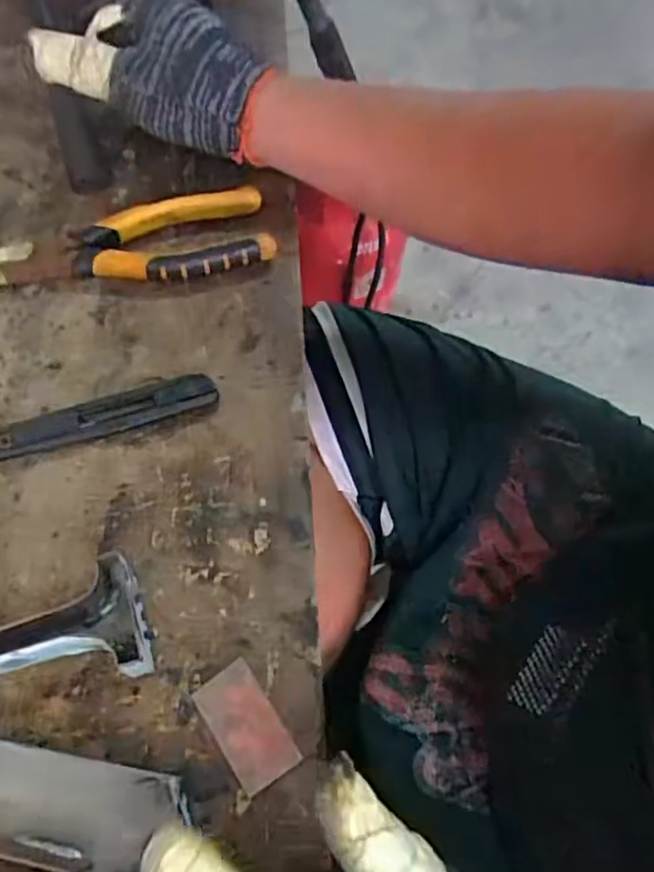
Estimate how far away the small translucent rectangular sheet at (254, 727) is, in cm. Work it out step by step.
Edge pixels: (214, 676), (278, 779)
Real span ~ 4.9 cm
Apparent span = sqrt((278 - 214)**2 + (779 - 676)**2) = 121 px
Focal length ~ 640 px
Distance = focal length * real span / apparent span = 640 * 4.9 / 121 = 25.9 cm
